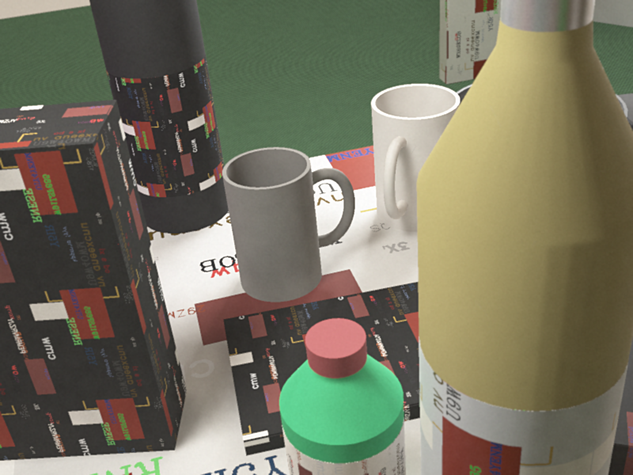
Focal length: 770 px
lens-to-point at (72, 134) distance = 38.9 centimetres
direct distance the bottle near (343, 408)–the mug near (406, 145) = 32.6 centimetres
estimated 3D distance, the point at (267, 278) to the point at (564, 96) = 39.0 centimetres
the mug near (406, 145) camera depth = 65.1 centimetres
